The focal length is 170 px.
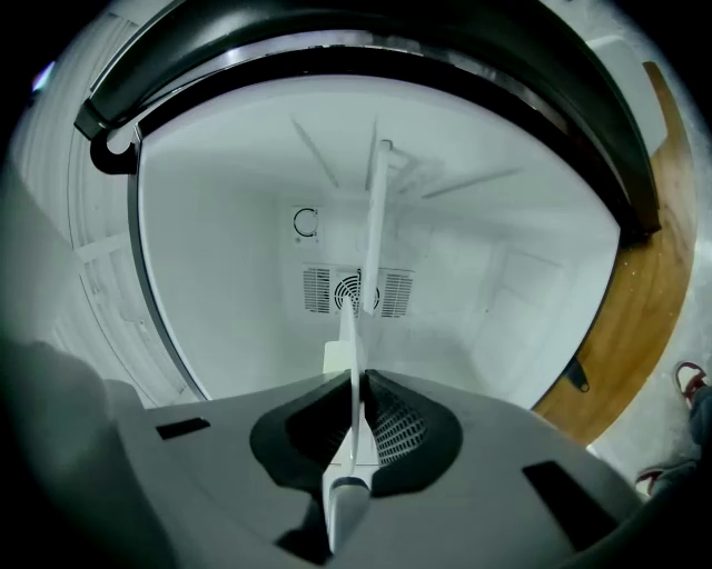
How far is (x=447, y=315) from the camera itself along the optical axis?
33.5cm

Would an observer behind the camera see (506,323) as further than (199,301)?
Yes

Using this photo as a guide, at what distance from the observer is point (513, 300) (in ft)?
0.767

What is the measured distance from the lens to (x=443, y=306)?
0.330m

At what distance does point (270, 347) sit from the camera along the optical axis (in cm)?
28.6

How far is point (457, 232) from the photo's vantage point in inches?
10.87

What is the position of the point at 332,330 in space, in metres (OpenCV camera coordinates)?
(-0.054, 0.095, 0.358)

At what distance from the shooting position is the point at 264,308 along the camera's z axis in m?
0.263

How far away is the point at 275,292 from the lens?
0.296 m

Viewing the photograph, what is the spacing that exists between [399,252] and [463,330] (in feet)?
0.763

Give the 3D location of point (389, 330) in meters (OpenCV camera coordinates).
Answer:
(0.070, 0.092, 0.349)

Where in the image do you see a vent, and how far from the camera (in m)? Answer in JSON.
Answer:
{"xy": [354, 291], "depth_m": 0.320}

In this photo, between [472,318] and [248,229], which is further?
[472,318]

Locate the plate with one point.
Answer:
(376, 228)

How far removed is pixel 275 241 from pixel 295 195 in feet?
0.284

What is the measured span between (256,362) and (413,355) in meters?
0.318

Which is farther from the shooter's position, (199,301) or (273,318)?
(273,318)

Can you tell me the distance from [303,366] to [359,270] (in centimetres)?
24.6

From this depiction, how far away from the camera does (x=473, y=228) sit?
0.267m
